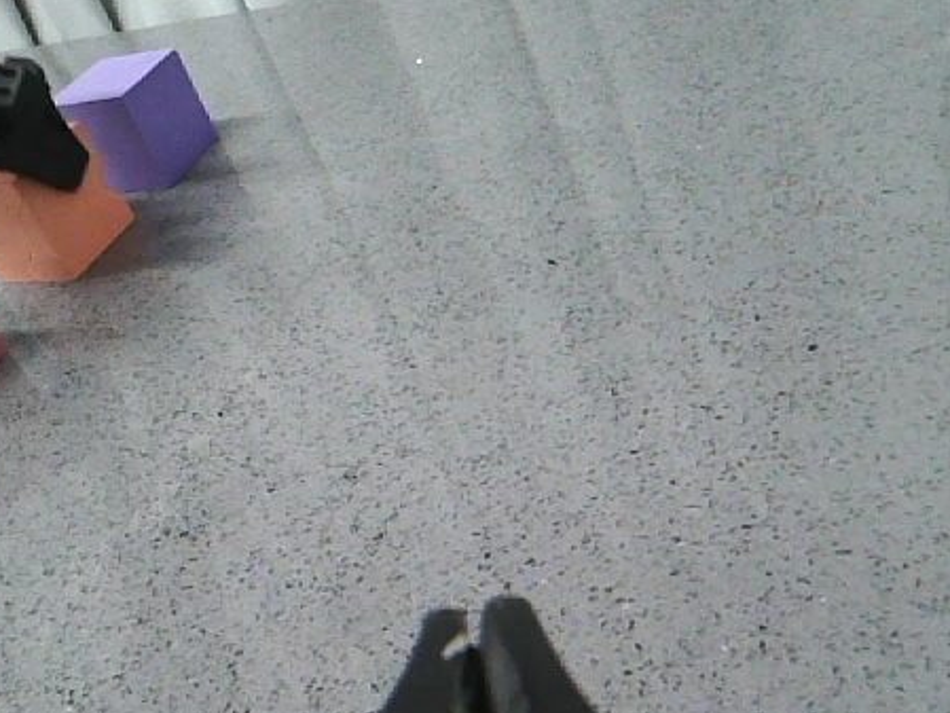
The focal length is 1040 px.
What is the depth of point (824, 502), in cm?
30.7
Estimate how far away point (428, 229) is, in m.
0.495
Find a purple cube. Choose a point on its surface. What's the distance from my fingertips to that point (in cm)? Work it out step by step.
Where the fingertips would meet: pixel (500, 684), depth ≈ 11.7 cm
Purple cube: pixel (138, 104), depth ≈ 59.2 cm
Ahead = object depth − fingertip depth = 59.2 − 11.7 = 47.5 cm
Right of the fingertips ≈ -19.2 cm
Down from the fingertips ≈ -19.8 cm
Total distance = √(ahead² + right² + down²) = √(47.5² + (-19.2)² + (-19.8)²) = 54.9 cm
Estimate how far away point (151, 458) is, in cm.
42.0
